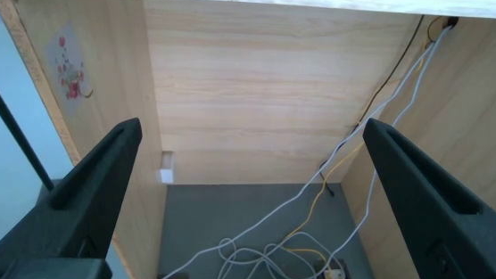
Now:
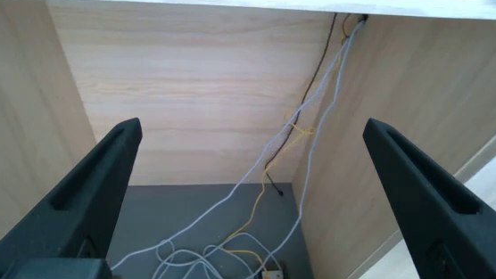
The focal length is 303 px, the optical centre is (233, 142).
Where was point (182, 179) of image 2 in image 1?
[235, 179]
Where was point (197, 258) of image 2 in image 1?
[260, 256]
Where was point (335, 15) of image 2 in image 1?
[422, 18]
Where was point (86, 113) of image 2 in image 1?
[157, 114]
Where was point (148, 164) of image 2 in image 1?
[205, 164]
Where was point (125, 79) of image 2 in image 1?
[202, 80]
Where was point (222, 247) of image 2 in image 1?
[282, 246]
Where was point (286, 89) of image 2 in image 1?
[356, 91]
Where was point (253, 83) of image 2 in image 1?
[326, 85]
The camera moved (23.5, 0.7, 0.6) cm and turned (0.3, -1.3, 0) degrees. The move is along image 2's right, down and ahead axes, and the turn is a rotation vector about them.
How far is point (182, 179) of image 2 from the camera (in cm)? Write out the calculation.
In image 1: (235, 179)
Lens distortion: small
Without the rotation = (235, 179) rotated by (-0.3, 1.3, 0) degrees = (242, 181)
Shift in x = 242 - 182 = 60 px
Pixels from centre = 242 - 233 = 9 px
Depth = (focal length * move right - pixels from centre * move ahead) / shift = (303 * 23.5 - 9 * 0.6) / 60 = (7120.5 - 5.4) / 60 = 7115.1 / 60 = 118.6 cm
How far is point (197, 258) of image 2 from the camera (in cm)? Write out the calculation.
In image 1: (260, 256)
Lens distortion: small
Without the rotation = (260, 256) rotated by (-0.3, 1.3, 0) degrees = (267, 258)
Shift in x = 267 - 197 = 70 px
Pixels from centre = 267 - 233 = 34 px
Depth = (focal length * move right - pixels from centre * move ahead) / shift = (303 * 23.5 - 34 * 0.6) / 70 = (7120.5 - 20.4) / 70 = 7100.1 / 70 = 101.4 cm
